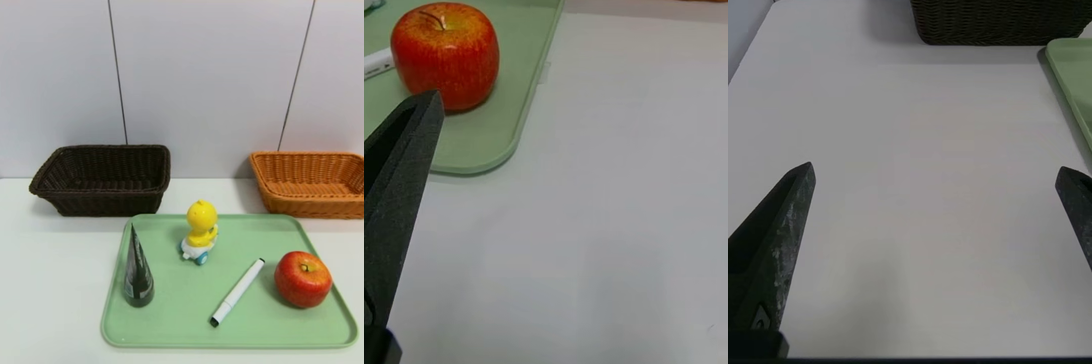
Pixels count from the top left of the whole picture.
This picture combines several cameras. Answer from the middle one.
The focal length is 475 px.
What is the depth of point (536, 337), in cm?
25.2
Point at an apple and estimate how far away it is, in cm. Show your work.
Position in the image: (445, 53)
Edges: (393, 57), (499, 57)
Size in pixels = 499 - 393 = 106 px
Actual size ≈ 7.4 cm
Depth = focal length × actual size / size in pixels = 475 × 7.4 / 106 = 33.2 cm
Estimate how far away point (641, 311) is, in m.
0.262
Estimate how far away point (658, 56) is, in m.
0.427
